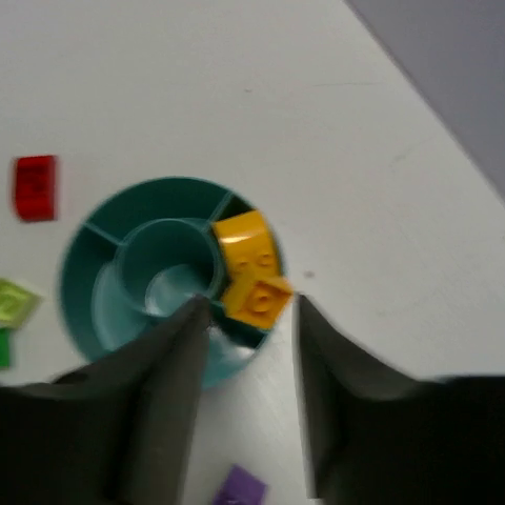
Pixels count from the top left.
<question>Tell me the actual length of the red lego @ [33, 197]. (in inches) Answer in JSON.</question>
<answer>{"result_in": 2}</answer>
<question>For the red lego @ [33, 197] and the purple brick, which is farther from the camera? Answer in JSON.</question>
<answer>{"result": "red lego"}</answer>
